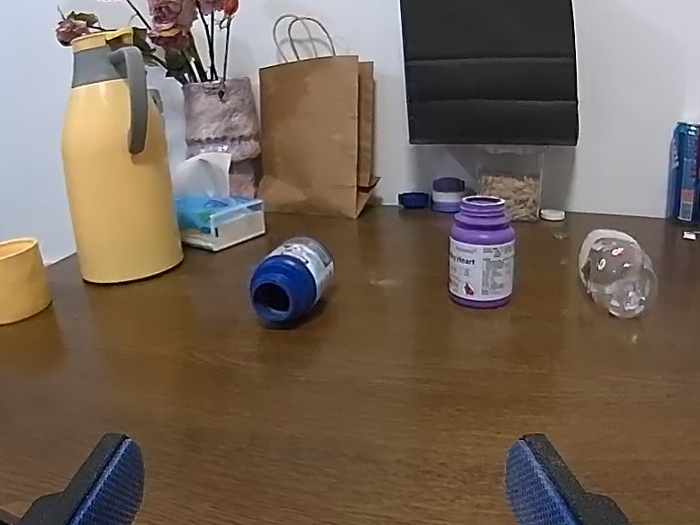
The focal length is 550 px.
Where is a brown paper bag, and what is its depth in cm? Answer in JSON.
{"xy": [315, 103], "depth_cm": 85.9}
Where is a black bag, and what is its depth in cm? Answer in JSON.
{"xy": [489, 34], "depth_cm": 68.3}
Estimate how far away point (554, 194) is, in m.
0.85
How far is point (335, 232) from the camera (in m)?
0.79
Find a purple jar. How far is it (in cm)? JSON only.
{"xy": [484, 240], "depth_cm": 48.4}
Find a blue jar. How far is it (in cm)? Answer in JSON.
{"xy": [290, 280], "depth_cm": 48.5}
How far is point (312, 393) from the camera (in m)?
0.39
